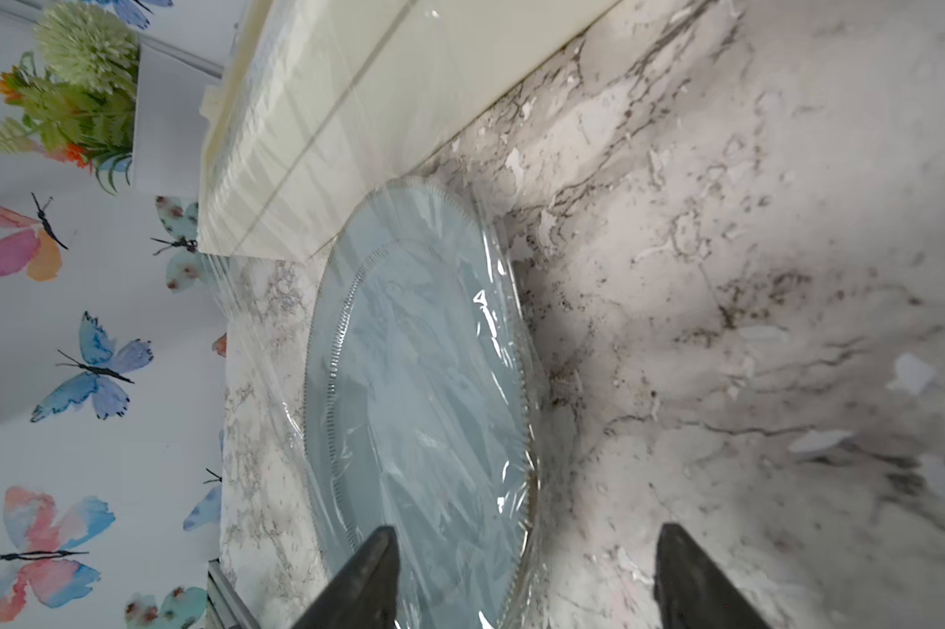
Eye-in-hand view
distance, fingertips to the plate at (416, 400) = 0.114m.
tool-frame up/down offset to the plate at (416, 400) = Down 0.034m.
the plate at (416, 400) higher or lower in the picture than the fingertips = Higher.
